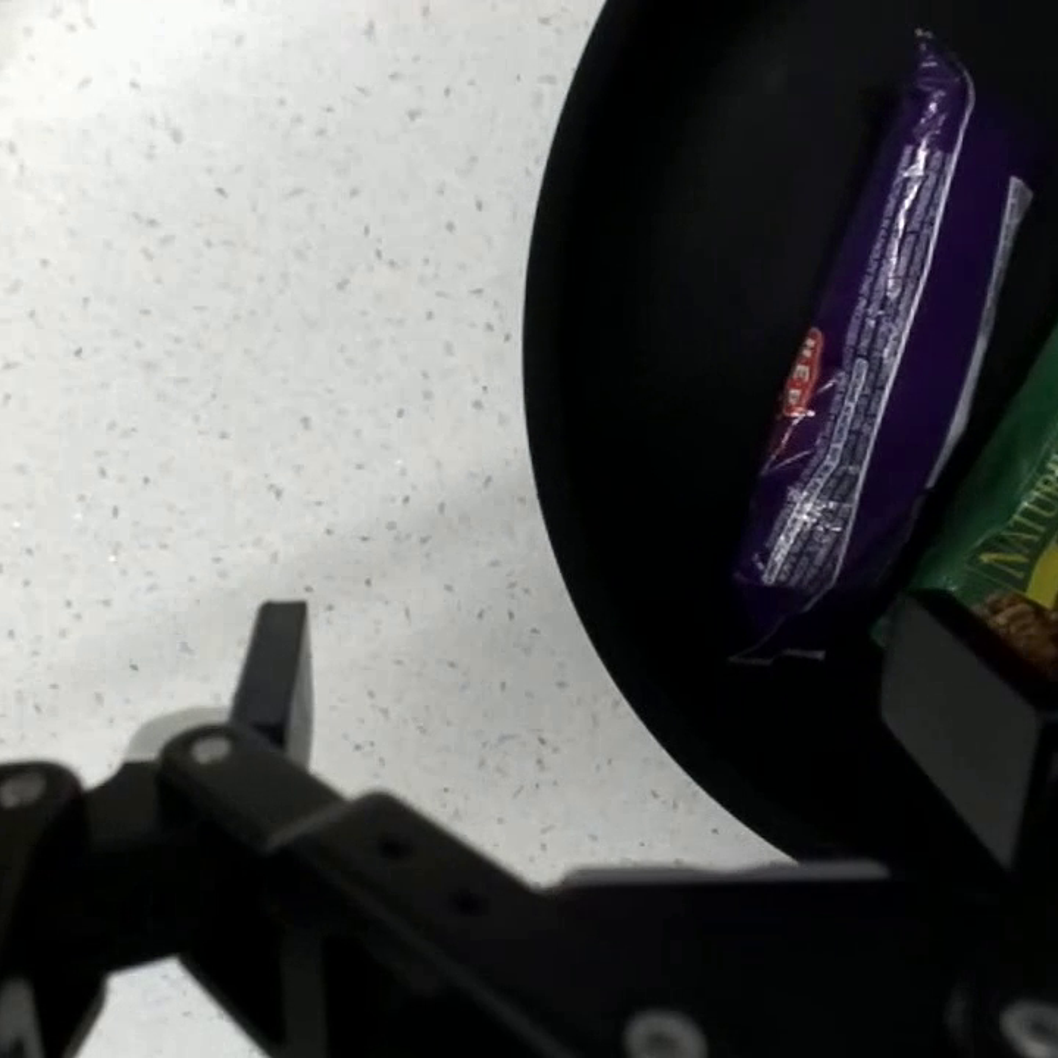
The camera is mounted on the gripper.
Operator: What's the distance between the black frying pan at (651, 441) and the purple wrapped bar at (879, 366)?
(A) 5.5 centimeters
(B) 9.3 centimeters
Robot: A
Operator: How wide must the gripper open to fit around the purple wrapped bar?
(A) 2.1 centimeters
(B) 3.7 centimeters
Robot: B
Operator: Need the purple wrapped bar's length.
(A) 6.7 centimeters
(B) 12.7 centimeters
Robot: B
